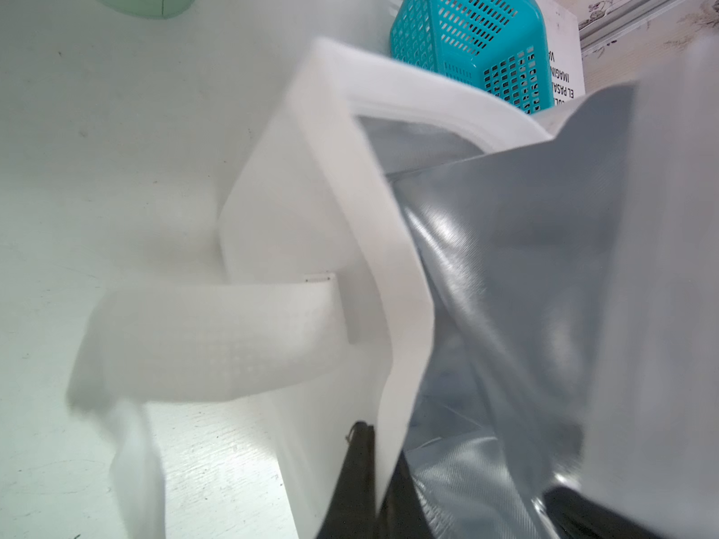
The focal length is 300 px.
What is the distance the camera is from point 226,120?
11.47 inches

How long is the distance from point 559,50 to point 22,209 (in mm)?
732

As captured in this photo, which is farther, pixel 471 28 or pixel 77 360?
pixel 471 28

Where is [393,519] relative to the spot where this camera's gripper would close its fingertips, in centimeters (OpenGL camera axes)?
(0.1, 0.3, 3.5)

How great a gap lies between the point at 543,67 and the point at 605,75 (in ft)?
1.10

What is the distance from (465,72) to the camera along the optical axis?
49.7 cm

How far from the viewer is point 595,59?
0.64 metres

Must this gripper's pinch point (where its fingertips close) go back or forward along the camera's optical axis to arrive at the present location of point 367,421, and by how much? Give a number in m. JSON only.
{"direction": "forward", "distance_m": 0.040}

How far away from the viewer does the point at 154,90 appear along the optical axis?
262 mm

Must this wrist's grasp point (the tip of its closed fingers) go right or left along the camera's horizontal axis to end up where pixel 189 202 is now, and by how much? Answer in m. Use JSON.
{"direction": "left", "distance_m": 0.153}

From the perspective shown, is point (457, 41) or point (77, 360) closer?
point (77, 360)

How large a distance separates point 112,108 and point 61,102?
0.03 m

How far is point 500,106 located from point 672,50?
79.8 cm

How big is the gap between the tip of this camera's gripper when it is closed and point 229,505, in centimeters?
26.6

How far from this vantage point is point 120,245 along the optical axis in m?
0.25

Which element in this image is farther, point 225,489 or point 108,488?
point 225,489

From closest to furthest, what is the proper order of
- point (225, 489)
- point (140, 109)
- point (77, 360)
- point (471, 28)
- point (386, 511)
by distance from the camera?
point (386, 511) → point (77, 360) → point (140, 109) → point (225, 489) → point (471, 28)

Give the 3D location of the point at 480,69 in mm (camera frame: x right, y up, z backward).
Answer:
(211, 326, -508)

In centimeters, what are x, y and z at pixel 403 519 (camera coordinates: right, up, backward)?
(0.9, -4.6, -6.0)

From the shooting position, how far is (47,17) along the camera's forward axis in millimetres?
230

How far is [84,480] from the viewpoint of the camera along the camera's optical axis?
9.09 inches

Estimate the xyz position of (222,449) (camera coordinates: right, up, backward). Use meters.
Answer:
(-0.121, -0.150, -0.279)

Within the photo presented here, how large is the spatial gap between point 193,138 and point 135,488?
0.27 meters

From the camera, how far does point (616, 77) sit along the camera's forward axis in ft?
2.00

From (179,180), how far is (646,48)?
0.86 meters

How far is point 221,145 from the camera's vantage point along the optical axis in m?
0.29

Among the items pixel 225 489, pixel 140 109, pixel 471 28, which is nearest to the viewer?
pixel 140 109
